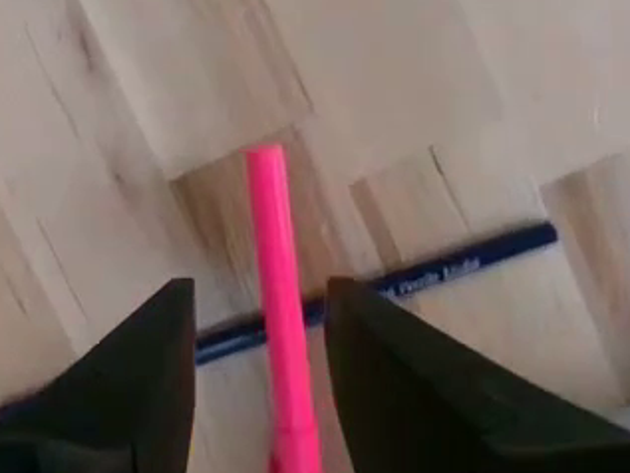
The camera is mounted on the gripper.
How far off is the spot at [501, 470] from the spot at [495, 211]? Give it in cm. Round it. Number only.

13

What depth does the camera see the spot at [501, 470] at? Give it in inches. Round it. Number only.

2

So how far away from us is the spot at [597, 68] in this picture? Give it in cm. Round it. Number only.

18

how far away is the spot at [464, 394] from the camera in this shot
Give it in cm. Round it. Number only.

7

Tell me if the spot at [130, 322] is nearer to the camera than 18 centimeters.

Yep

